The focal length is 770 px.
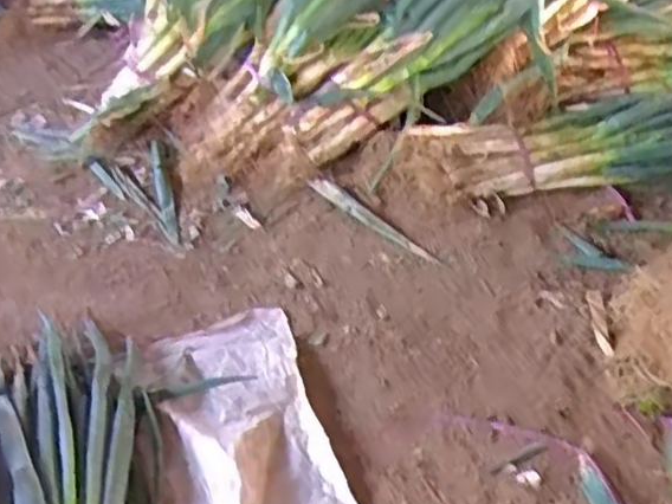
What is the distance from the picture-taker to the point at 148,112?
1.663m

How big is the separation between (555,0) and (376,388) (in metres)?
0.836

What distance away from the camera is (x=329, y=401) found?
1.108 metres

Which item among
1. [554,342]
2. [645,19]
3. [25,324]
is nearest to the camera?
[554,342]

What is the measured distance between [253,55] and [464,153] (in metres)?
0.482

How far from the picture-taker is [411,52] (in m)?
1.465

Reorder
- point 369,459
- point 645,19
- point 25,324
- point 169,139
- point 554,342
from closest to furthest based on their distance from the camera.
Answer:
point 369,459 < point 554,342 < point 25,324 < point 645,19 < point 169,139

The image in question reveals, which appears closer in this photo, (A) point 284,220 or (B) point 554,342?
(B) point 554,342

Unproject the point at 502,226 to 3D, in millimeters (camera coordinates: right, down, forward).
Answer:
(303, -46, 1393)

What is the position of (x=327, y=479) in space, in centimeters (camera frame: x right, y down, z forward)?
(-1.1, 28.6, 97.1)

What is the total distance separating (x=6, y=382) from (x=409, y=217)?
733 millimetres

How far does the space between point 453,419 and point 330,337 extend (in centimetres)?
24.3

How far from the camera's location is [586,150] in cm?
141.7

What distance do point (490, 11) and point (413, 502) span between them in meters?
0.900

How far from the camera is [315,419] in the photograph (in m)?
1.076

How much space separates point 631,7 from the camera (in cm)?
149.8

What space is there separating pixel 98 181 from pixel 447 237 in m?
0.707

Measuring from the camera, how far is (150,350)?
1.189 metres

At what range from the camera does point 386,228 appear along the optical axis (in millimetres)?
1360

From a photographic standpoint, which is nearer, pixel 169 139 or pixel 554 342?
pixel 554 342

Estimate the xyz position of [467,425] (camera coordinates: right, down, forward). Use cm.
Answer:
(17.7, 23.3, 103.0)

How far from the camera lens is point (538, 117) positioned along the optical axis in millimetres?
1510

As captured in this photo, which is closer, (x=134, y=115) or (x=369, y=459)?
(x=369, y=459)
